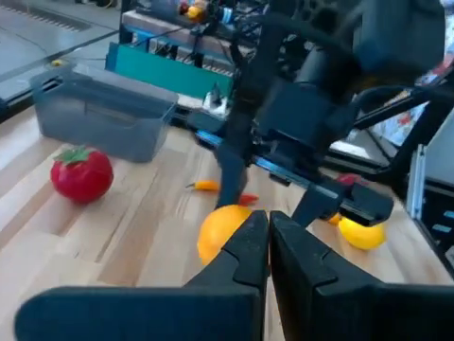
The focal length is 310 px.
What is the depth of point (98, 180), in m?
0.359
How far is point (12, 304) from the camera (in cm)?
25.8
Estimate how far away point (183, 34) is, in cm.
152.0
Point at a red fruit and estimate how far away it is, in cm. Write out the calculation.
Pixel: (81, 170)
Opposite edges: (71, 199), (92, 149)
Size in the image = sqrt((92 - 71)**2 + (199 - 149)**2) = 54 px
Physical size ~ 6.2 cm
Distance from the camera = focal length * physical size / size in the image = 310 * 6.2 / 54 = 35.6 cm
